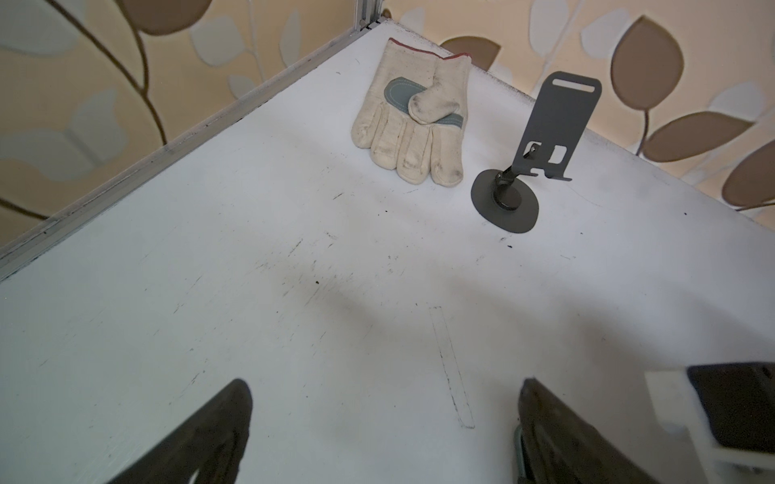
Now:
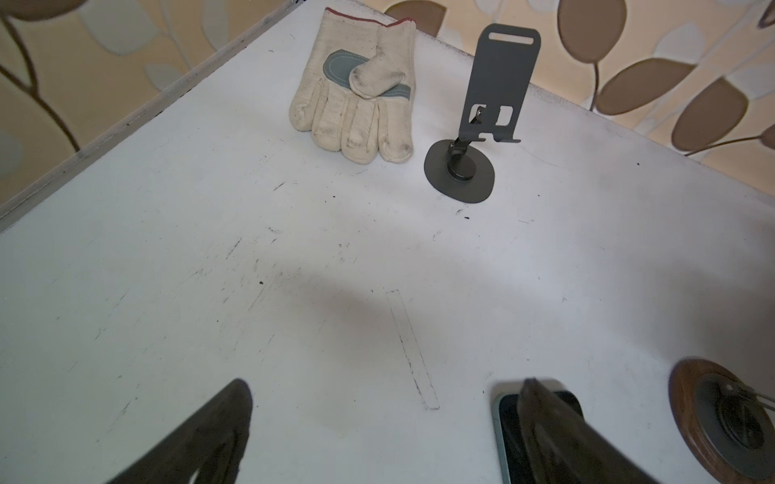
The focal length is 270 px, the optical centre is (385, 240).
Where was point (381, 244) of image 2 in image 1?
[427, 261]
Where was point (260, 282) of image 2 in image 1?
[317, 282]
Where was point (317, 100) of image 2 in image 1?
[377, 121]
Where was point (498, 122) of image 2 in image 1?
[550, 160]
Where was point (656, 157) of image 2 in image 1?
[705, 209]
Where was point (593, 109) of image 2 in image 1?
[640, 154]
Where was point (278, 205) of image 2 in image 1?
[336, 213]
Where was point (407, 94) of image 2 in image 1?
[459, 124]
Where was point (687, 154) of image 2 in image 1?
[738, 209]
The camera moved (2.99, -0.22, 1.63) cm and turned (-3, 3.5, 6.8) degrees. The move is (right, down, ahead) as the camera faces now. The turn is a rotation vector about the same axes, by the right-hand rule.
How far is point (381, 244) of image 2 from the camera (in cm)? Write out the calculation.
Match in image 1: (427, 261)
Lens distortion: small
Without the rotation = (427, 261) rotated by (3, -3.5, -6.8) degrees = (412, 243)
Shift in x = 412 − 381 = 31 px
Pixels from centre = 412 − 385 = 27 px
Depth = (focal length × move right − pixels from centre × move ahead) / shift = (270 × 2.99 − 27 × 1.63) / 31 = (807.3 − 44.01) / 31 = 763.29 / 31 = 24.6 cm
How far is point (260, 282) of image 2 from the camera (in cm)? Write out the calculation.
Match in image 1: (317, 282)
Lens distortion: small
Without the rotation = (317, 282) rotated by (3, -3.5, -6.8) degrees = (304, 277)
Shift in x = 304 − 260 = 44 px
Pixels from centre = 304 − 385 = -81 px
Depth = (focal length × move right − pixels from centre × move ahead) / shift = (270 × 2.99 − (-81) × 1.63) / 44 = (807.3 − (-132.03)) / 44 = 939.33 / 44 = 21.3 cm
